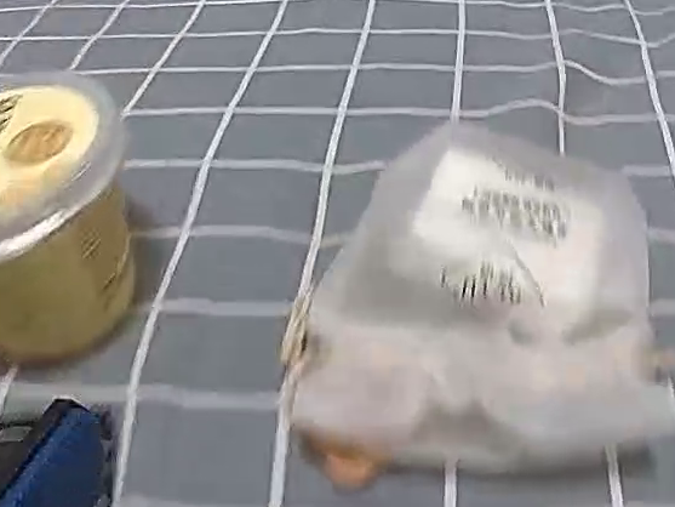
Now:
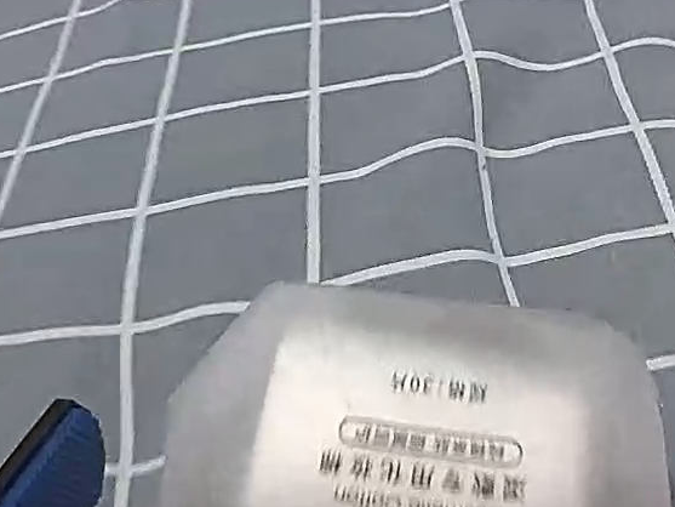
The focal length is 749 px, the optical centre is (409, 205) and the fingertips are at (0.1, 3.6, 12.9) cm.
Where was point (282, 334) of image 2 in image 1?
[447, 145]
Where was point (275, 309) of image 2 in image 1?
[443, 137]
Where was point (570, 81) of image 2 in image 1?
[624, 92]
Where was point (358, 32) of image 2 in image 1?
[489, 41]
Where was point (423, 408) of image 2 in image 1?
[520, 187]
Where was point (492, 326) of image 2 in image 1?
[562, 164]
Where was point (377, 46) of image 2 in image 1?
[501, 50]
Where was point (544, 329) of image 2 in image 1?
[588, 167]
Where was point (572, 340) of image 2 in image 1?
[603, 175]
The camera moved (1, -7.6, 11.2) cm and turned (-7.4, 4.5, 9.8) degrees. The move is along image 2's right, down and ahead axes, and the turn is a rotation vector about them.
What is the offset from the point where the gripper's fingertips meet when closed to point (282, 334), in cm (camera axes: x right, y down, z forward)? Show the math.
Same point in image 1: (447, 145)
Lens distortion: small
Without the rotation = (447, 145) rotated by (7.4, -4.5, -9.8) degrees = (369, 46)
Disparity in y = 46 - 334 = -288 px
Pixels from centre = 46 - 205 = -159 px
Depth = (focal length × move down - pixels from centre × move ahead) / disparity = (749 × (-7.6) - (-159) × 11.2) / (-288) = (-5692.4 - (-1780.8)) / (-288) = -3911.6 / (-288) = 13.6 cm
Right of the camera = (x - centre x) × depth / focal length = (282 - 409) × 13.6 / 749 = -2.3 cm
Down from the camera = (y - centre y) × depth / focal length = (334 - 205) × 13.6 / 749 = 2.3 cm
Offset = (right, down, depth) - fingertips = (-2.3, 2.3, 13.6) - (0.1, 3.6, 12.9) = (-2.4, -1.3, 0.7) cm
Between the fingers? maybe
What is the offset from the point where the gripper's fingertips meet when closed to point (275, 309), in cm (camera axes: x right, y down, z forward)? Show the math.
Same point in image 1: (443, 137)
Lens distortion: small
Without the rotation = (443, 137) rotated by (7.4, -4.5, -9.8) degrees = (364, 38)
Disparity in y = 38 - 309 = -271 px
Pixels from centre = 38 - 205 = -167 px
Depth = (focal length × move down - pixels from centre × move ahead) / disparity = (749 × (-7.6) - (-167) × 11.2) / (-271) = (-5692.4 - (-1870.4)) / (-271) = -3822 / (-271) = 14.1 cm
Right of the camera = (x - centre x) × depth / focal length = (275 - 409) × 14.1 / 749 = -2.5 cm
Down from the camera = (y - centre y) × depth / focal length = (309 - 205) × 14.1 / 749 = 2.0 cm
Offset = (right, down, depth) - fingertips = (-2.5, 2.0, 14.1) - (0.1, 3.6, 12.9) = (-2.6, -1.6, 1.2) cm
Between the fingers? no
